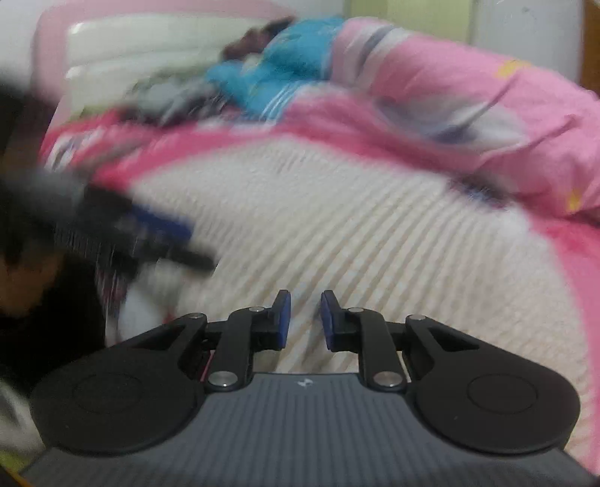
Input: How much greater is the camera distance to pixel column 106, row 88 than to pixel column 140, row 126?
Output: 15.1 cm.
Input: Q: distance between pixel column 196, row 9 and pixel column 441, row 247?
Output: 144.0 cm.
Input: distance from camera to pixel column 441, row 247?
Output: 22.0 cm.
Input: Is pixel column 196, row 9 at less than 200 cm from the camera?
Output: Yes.
